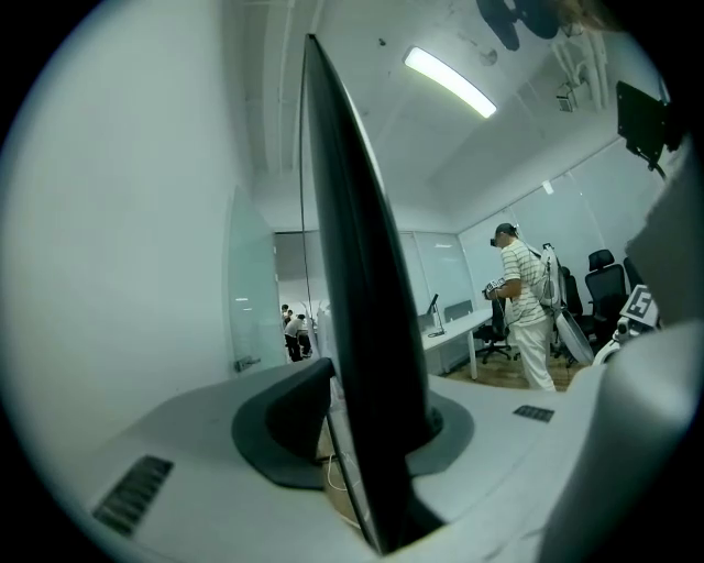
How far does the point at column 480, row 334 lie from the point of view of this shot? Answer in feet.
It's 7.3 feet away.

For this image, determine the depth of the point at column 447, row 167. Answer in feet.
I'd estimate 8.7 feet.

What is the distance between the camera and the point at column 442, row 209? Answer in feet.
The point at column 442, row 209 sits about 9.5 feet away.

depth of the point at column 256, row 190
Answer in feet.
Estimated at 6.1 feet.

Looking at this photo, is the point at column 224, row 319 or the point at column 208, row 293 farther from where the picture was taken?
The more distant is the point at column 224, row 319.

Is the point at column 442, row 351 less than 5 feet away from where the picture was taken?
no

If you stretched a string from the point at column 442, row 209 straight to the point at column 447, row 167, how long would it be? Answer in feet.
Just about 2.9 feet.

